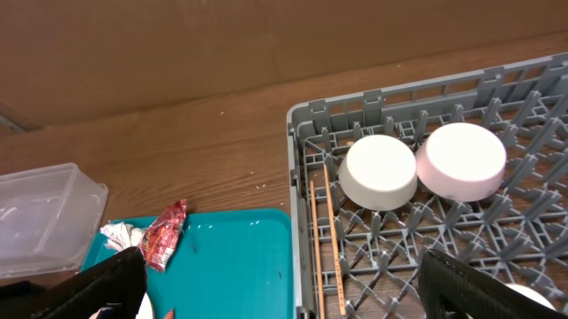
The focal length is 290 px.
Input: If we cropped this photo down to only its right half, would the red wrapper still be in it?
Output: no
Input: Which half of the photo should I crop off to remove the white bowl at <377, 168>, right or left?
Output: right
